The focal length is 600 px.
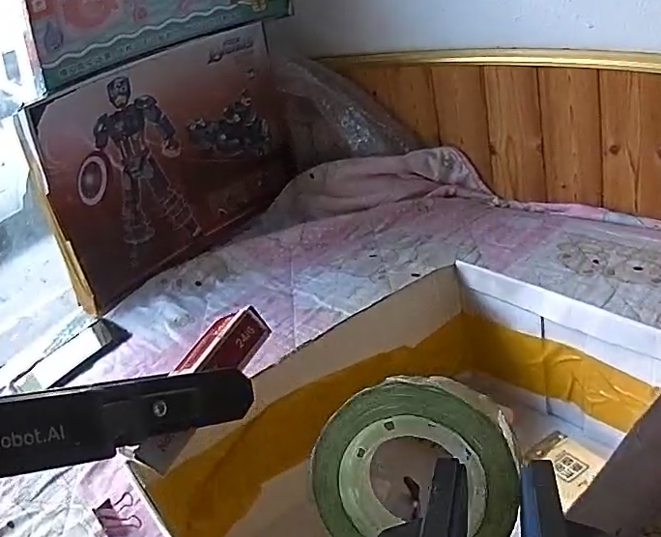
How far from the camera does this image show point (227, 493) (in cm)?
40.6

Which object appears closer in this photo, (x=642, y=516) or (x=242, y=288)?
(x=642, y=516)

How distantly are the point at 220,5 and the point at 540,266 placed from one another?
67.9 centimetres

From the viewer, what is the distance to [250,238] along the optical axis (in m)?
0.94

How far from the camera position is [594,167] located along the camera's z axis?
741 mm

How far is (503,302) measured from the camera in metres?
0.44

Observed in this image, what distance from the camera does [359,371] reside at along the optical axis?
450mm

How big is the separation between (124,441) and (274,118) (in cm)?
92.4

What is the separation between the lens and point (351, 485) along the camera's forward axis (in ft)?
0.42

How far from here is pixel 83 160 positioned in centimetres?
81.0

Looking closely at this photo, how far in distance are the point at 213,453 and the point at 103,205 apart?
0.56 m

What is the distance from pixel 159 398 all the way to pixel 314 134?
86.6 cm

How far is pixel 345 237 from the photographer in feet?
2.85

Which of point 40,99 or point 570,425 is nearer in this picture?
point 570,425

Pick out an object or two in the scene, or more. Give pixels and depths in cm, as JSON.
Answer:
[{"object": "green tape roll", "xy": [351, 441], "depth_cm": 13.6}]

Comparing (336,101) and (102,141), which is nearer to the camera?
(102,141)

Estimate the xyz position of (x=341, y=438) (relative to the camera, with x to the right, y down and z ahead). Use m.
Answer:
(0.002, 0.040, 0.137)

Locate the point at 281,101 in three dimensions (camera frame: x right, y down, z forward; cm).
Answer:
(-9.7, -29.5, 103.9)
